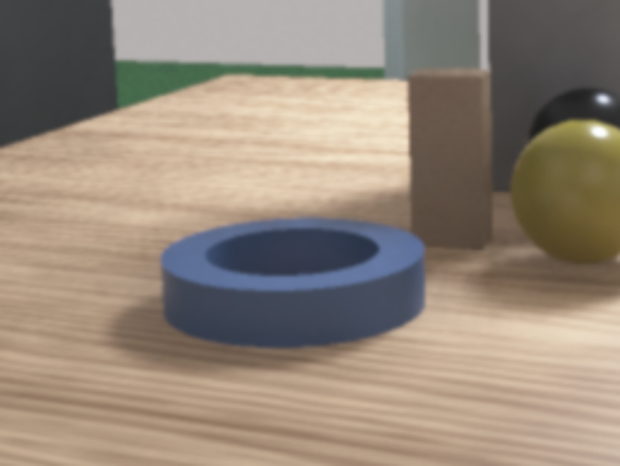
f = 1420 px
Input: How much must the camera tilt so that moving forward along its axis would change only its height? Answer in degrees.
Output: 75
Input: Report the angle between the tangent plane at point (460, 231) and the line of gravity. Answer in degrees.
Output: 0
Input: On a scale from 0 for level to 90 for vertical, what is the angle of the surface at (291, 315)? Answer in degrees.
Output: 90
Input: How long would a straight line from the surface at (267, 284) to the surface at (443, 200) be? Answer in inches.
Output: 6.0
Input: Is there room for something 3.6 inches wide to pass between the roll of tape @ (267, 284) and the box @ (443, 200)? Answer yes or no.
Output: no
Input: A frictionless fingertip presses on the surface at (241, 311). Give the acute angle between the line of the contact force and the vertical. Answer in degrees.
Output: 90
